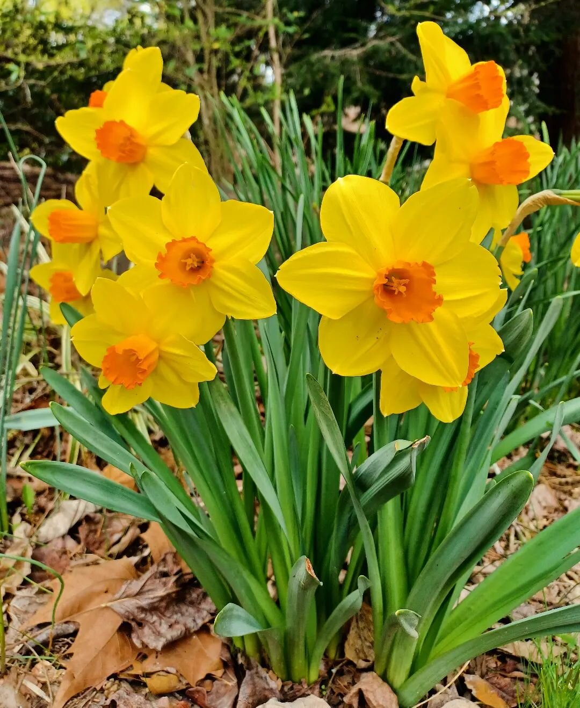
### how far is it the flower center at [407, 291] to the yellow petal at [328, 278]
approx. 1.2 inches

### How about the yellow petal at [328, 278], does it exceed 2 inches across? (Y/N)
N

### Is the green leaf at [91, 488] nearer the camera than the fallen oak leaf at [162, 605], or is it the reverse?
the green leaf

